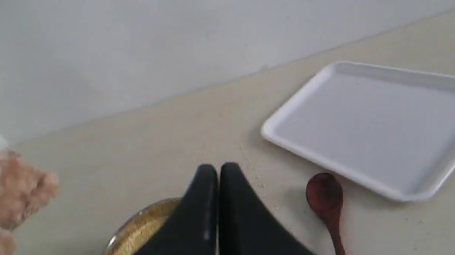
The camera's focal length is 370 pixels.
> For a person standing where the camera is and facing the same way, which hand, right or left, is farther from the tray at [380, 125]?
Left.
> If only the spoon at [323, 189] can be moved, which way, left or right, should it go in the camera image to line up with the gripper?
Left.
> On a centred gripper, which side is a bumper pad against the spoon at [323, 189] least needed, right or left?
Left.
